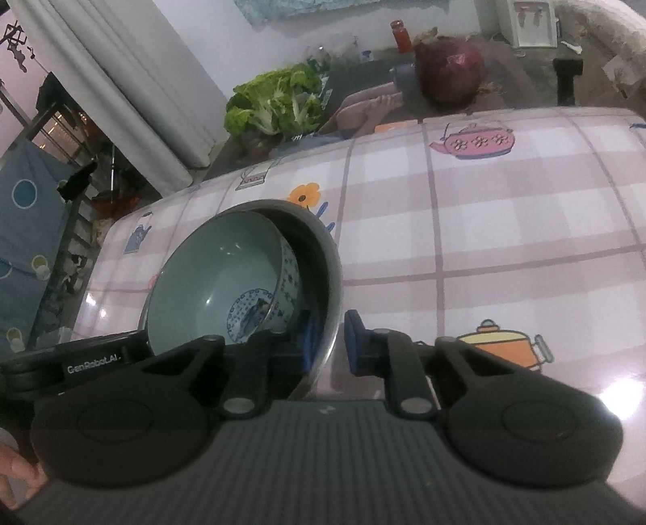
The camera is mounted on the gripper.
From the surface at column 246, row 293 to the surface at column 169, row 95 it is 1.562 meters.
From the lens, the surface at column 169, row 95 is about 1.282 meters away.
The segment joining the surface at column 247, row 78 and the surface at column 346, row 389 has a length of 1.804 meters.
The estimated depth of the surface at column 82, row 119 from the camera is 1.672 meters.
